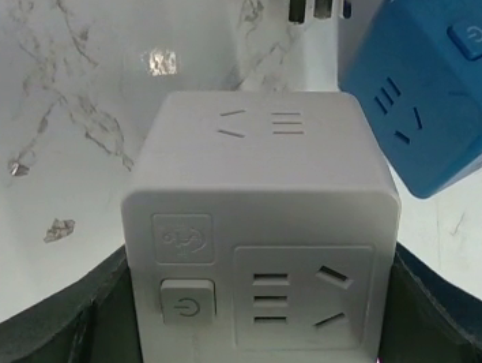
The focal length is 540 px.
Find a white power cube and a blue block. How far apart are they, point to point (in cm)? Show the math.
White power cube: at (260, 204), depth ≈ 10.9 cm
Blue block: at (478, 49), depth ≈ 15.8 cm
Offset across the image ≈ 7.8 cm
Depth offset = 15.8 - 10.9 = 4.9 cm
Straight-line distance = sqrt(offset across the image^2 + depth offset^2) = sqrt(7.8^2 + 4.9^2) = 9.2 cm
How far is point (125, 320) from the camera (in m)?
0.115
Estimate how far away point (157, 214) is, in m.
0.110
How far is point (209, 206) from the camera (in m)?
0.109
